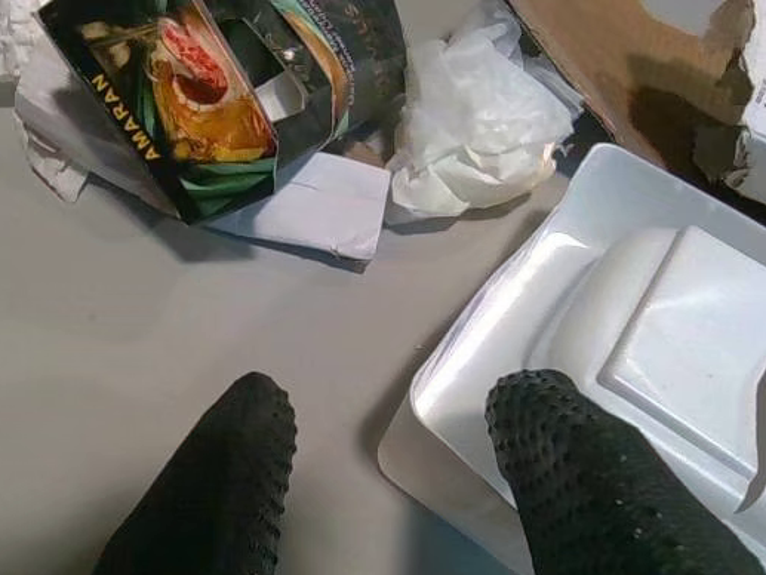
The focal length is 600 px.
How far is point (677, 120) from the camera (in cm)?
23.0
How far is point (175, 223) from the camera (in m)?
0.169
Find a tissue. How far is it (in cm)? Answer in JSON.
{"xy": [482, 129], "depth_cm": 16.6}
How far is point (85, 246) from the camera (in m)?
0.160
